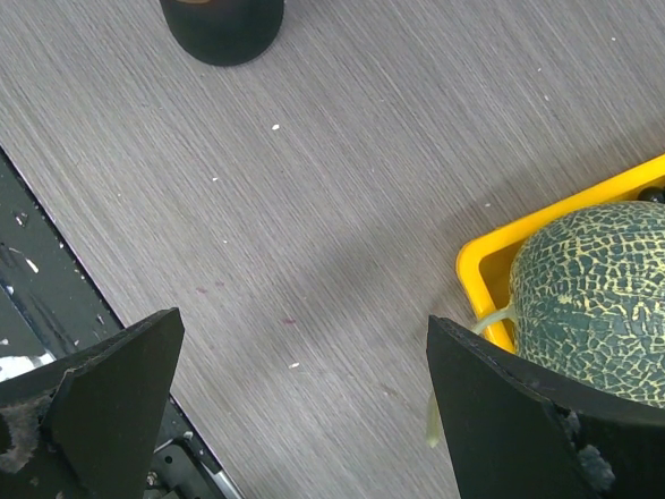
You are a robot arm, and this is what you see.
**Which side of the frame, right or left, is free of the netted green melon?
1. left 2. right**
1

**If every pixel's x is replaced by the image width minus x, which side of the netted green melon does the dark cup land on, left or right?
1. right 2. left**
1

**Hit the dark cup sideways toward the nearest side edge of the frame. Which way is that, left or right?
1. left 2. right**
1

